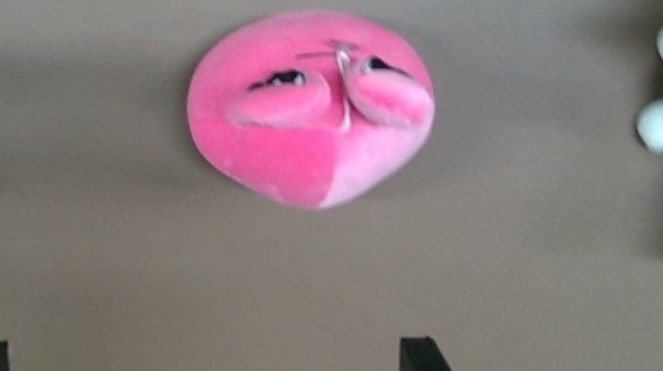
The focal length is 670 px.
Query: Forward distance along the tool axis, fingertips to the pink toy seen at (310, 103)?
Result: About 0.24 m.
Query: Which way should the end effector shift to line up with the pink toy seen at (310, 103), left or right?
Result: Right.
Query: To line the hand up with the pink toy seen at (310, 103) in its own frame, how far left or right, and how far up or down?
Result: 0.05 m right; 0.04 m up.
